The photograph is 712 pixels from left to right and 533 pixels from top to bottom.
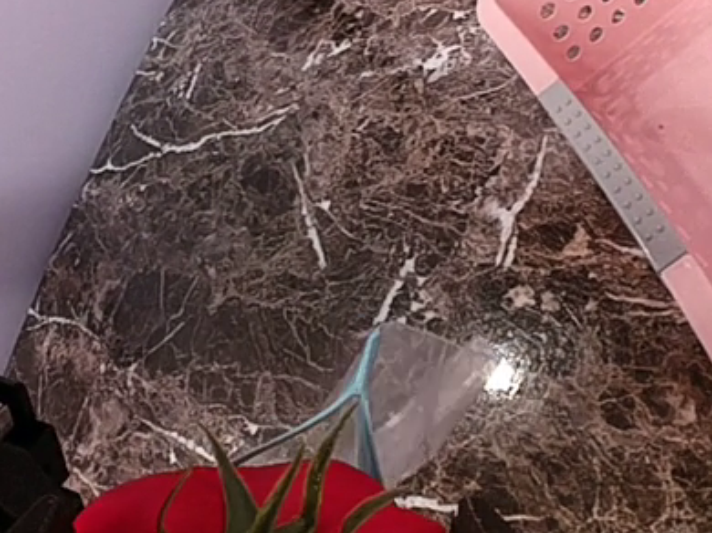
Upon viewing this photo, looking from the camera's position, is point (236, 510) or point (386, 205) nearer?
point (236, 510)

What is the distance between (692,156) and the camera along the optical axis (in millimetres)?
247

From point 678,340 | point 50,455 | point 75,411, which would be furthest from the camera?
point 75,411

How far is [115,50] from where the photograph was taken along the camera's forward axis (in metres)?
0.65

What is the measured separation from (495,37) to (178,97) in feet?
1.26

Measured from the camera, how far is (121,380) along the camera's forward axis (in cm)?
43.9

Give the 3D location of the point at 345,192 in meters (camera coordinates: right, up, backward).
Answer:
(-0.006, 0.044, -0.370)

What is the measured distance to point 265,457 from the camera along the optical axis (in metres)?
0.34

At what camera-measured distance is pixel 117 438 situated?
1.375ft

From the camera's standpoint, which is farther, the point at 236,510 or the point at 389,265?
the point at 389,265

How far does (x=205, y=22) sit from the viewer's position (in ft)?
1.85

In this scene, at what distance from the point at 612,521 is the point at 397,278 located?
0.16 metres

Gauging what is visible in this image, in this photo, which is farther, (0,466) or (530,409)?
(530,409)

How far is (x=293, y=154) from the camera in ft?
1.35

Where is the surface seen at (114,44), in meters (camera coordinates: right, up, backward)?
(-0.272, 0.253, -0.643)

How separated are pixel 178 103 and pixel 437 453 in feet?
1.31

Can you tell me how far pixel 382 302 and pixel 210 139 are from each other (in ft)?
0.76

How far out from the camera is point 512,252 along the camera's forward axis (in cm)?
29.2

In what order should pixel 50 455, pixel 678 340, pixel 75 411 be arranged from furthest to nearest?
pixel 75 411
pixel 678 340
pixel 50 455

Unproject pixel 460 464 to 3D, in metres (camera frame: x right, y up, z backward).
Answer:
(0.048, -0.088, -0.269)

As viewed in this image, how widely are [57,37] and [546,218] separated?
0.56 meters

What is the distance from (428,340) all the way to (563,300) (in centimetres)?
6.9

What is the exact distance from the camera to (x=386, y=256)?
1.103 ft
